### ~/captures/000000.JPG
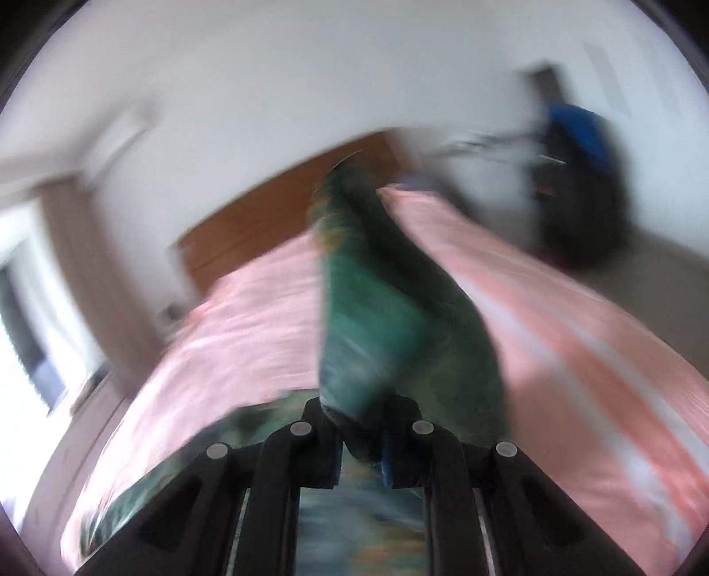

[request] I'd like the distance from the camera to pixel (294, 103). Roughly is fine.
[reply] Relative to the camera, pixel (294, 103) sits at a depth of 1.5 metres.
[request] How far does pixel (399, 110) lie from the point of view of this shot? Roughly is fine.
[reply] The camera's distance to pixel (399, 110) comes out to 1.6 metres.
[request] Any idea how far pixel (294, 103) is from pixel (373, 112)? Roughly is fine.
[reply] Measured in 3D, the distance from pixel (294, 103) to pixel (373, 112) is 0.6 metres.
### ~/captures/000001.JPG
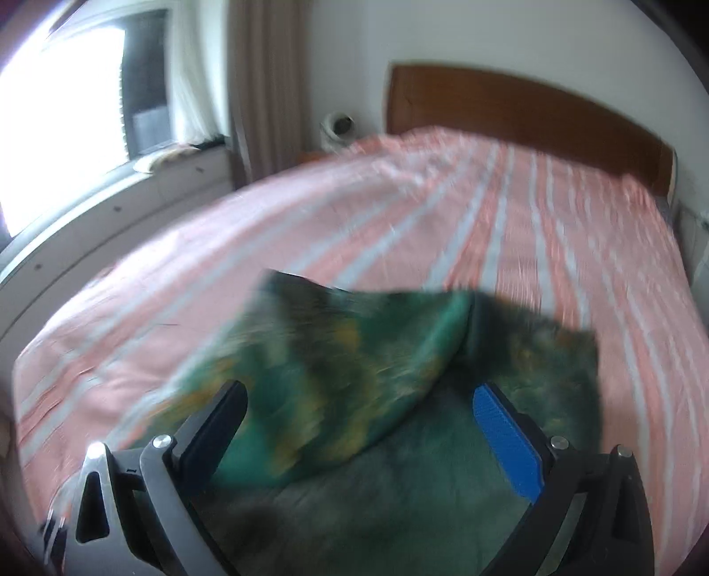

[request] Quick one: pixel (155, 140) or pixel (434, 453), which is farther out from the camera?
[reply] Comparing how far pixel (434, 453) and pixel (155, 140) are from the camera, the farther is pixel (155, 140).
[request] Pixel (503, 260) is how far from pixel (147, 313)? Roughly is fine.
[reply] Measured point to point, pixel (147, 313) and pixel (503, 260) are 0.7 metres apart.
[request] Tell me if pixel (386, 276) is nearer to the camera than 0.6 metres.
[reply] Yes.
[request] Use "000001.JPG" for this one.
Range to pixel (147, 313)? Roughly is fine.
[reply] The z-distance from the camera to pixel (147, 313) is 0.3 metres.
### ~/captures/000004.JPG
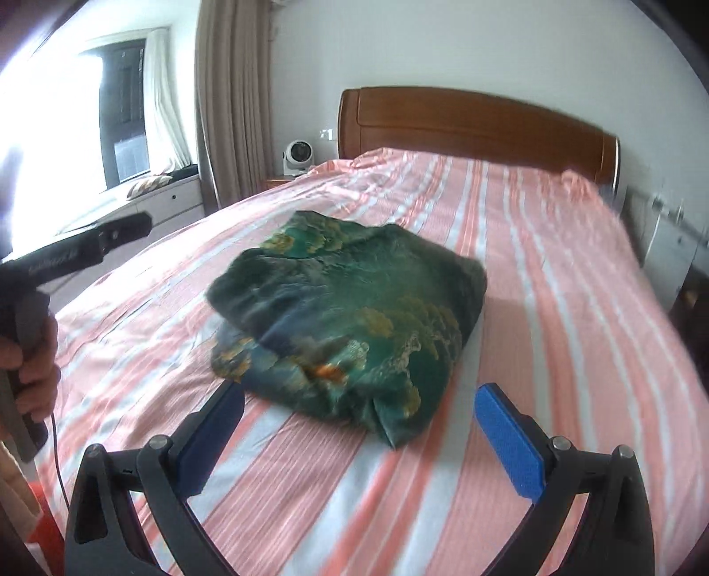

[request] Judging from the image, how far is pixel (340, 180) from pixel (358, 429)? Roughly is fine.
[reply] The vector from pixel (340, 180) to pixel (358, 429) has a length of 1.2 metres.
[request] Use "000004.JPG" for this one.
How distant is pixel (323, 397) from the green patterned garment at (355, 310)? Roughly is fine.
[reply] The actual distance between the green patterned garment at (355, 310) and pixel (323, 397) is close to 0.1 metres.
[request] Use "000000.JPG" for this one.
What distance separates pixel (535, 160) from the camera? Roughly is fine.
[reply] The camera sees pixel (535, 160) at a depth of 1.3 metres.
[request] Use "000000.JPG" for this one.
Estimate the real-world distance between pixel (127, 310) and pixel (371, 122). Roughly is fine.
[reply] The real-world distance between pixel (127, 310) and pixel (371, 122) is approximately 2.5 metres.
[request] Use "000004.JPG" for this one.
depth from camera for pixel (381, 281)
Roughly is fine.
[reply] Looking through the camera, pixel (381, 281) is about 0.3 metres away.
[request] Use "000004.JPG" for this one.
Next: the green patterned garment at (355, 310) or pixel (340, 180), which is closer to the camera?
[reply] In the depth comparison of the green patterned garment at (355, 310) and pixel (340, 180), the closer one is the green patterned garment at (355, 310).
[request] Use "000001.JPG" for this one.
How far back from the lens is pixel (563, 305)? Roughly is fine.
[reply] Along the camera's viewing axis, pixel (563, 305) is 0.4 metres out.
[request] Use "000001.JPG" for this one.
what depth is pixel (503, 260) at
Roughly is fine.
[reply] The range from the camera to pixel (503, 260) is 0.5 metres.
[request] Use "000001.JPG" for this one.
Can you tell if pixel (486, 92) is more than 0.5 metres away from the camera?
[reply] Yes.
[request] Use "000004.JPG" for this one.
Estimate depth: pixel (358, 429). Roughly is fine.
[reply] Pixel (358, 429) appears at a camera distance of 0.3 metres.
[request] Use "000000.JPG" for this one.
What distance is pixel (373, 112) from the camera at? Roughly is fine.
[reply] Judging by eye, pixel (373, 112) is 1.6 metres from the camera.
